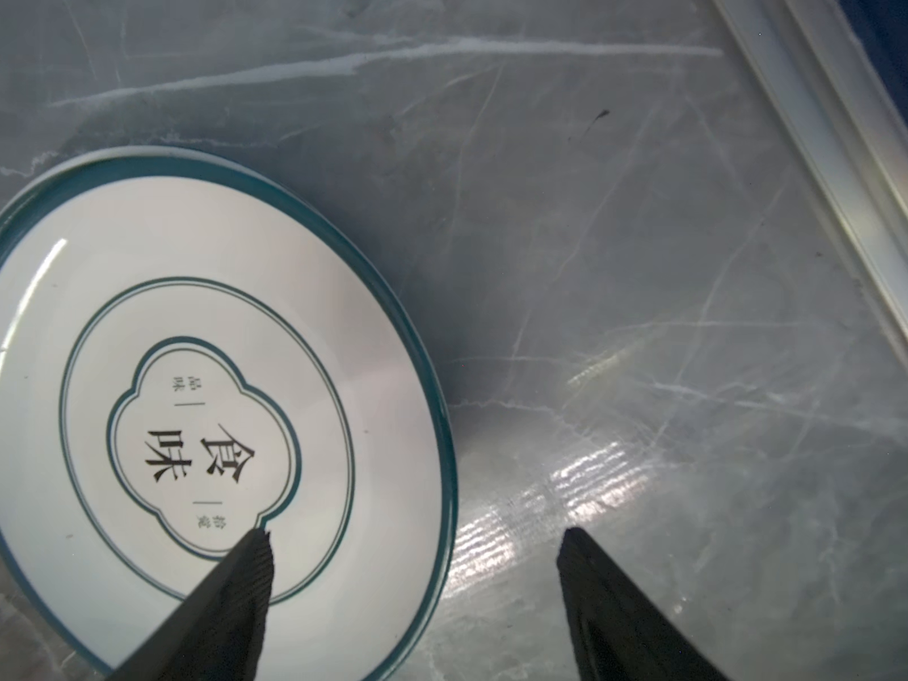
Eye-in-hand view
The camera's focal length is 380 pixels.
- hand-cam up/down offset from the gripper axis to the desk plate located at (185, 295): Up by 0.04 meters
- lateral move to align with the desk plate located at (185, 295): Left by 0.08 meters
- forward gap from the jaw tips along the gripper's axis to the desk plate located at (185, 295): 0.06 meters
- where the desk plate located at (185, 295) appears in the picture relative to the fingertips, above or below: Above
